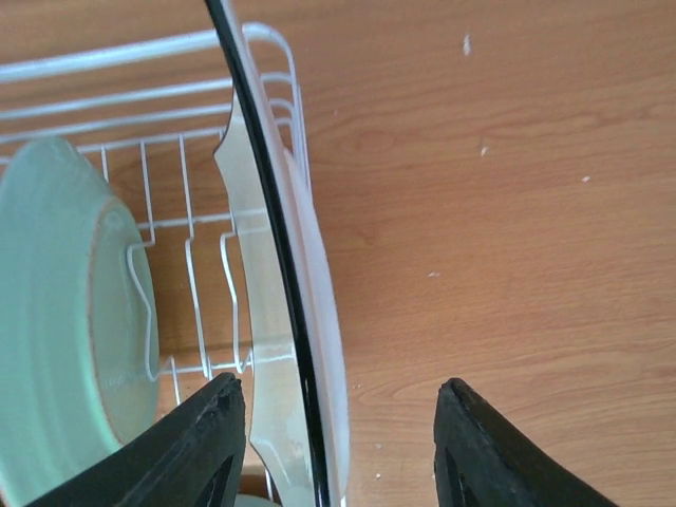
Give the depth of pixel (457, 127) relative to the camera.
=> 0.305 metres
How far is the teal plate at pixel (63, 318) from where the picture was taken?
=> 0.156 metres
Give me the range from the camera to pixel (169, 430).
=> 0.065 metres
Is the separation between pixel (599, 142) and the camera under 0.5 metres?
=> yep
Along the viewing direction, how far away is pixel (432, 415)?
=> 0.309 metres
What is the depth value of pixel (370, 285)?
=> 0.310 metres
Quick one: depth of pixel (107, 98)?
=> 0.322 metres
